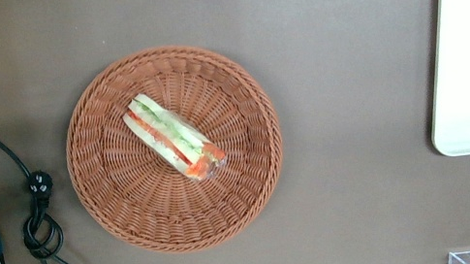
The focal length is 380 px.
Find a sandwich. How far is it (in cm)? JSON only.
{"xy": [173, 135], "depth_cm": 47.4}
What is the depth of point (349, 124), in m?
0.567
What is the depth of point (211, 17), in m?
0.533
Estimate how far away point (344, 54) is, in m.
0.545
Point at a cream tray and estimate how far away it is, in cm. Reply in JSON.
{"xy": [464, 63], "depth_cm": 54.5}
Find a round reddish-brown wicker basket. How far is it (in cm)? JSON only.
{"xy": [110, 200], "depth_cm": 55.6}
